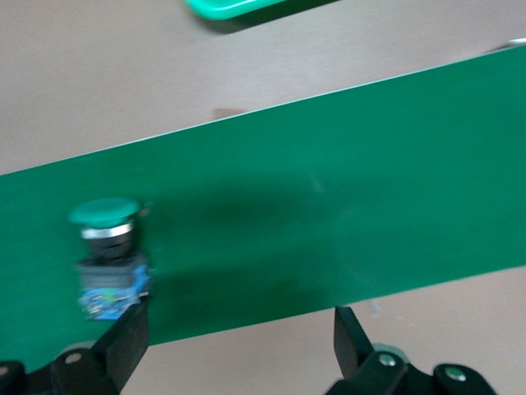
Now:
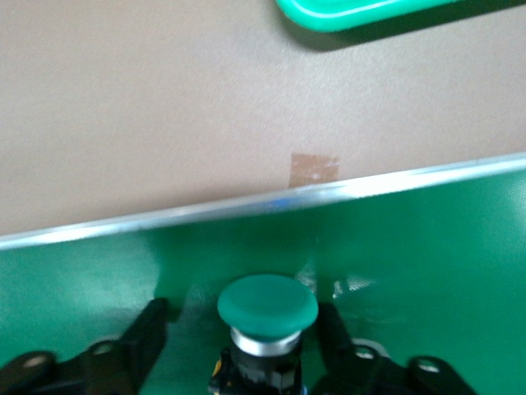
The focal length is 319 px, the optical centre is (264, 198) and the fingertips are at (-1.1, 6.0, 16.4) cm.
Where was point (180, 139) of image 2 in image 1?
[132, 103]
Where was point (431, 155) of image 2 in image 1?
[300, 98]
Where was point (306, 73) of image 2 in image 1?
[215, 50]
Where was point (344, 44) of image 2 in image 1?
[240, 28]
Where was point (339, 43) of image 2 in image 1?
[235, 27]
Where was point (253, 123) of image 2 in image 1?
[183, 88]
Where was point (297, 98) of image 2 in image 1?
[211, 68]
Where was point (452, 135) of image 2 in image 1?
[320, 87]
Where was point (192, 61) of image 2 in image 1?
[135, 45]
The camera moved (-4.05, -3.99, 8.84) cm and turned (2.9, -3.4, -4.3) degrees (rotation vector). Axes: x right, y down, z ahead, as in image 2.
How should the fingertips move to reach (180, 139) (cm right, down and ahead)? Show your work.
In image 1: (132, 103)
Lens distortion: small
Without the rotation = (132, 103) rotated by (-2.9, 3.4, 4.3) degrees = (162, 114)
Shift in y = 114 - 139 = -25 px
Pixels from centre = 114 - 198 = -84 px
Depth = (focal length * move down - pixels from centre * move ahead) / shift = (319 * (-3.99) - (-84) * 8.84) / (-25) = (-1272.81 - (-742.56)) / (-25) = -530.25 / (-25) = 21.2 cm
Right of the camera = (x - centre x) * depth / focal length = (180 - 264) * 21.2 / 319 = -5.6 cm
Down from the camera = (y - centre y) * depth / focal length = (139 - 198) * 21.2 / 319 = -3.9 cm
Offset = (right, down, depth) - fingertips = (-5.6, -3.9, 21.2) - (-1.1, 6.0, 16.4) = (-4.5, -9.9, 4.8) cm
If I closed now, would that point be between the fingertips? no
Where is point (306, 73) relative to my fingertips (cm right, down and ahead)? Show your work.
In image 1: (215, 50)
Lens distortion: small
Without the rotation = (215, 50) rotated by (-2.9, 3.4, 4.3) degrees = (245, 68)
Shift in x = 245 - 306 = -61 px
Pixels from centre = 245 - 264 = -19 px
Depth = (focal length * move right - pixels from centre * move ahead) / shift = (319 * (-4.05) - (-19) * 8.84) / (-61) = (-1291.95 - (-167.96)) / (-61) = -1123.99 / (-61) = 18.4 cm
Right of the camera = (x - centre x) * depth / focal length = (306 - 264) * 18.4 / 319 = 2.4 cm
Down from the camera = (y - centre y) * depth / focal length = (73 - 198) * 18.4 / 319 = -7.2 cm
Offset = (right, down, depth) - fingertips = (2.4, -7.2, 18.4) - (-1.1, 6.0, 16.4) = (3.5, -13.2, 2.0) cm
If I closed now, would that point be between the fingertips? no
